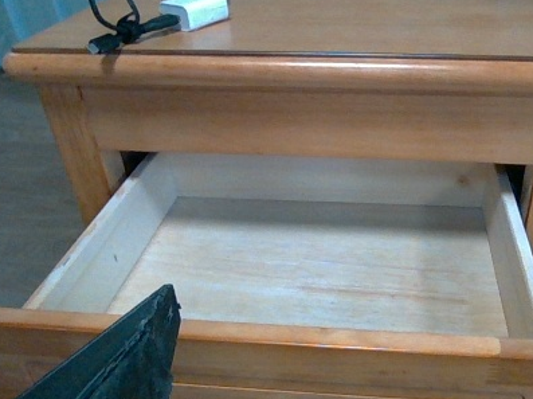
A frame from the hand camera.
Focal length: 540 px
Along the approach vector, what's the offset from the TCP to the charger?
38.2 centimetres

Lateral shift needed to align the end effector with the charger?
13.6 centimetres to the left

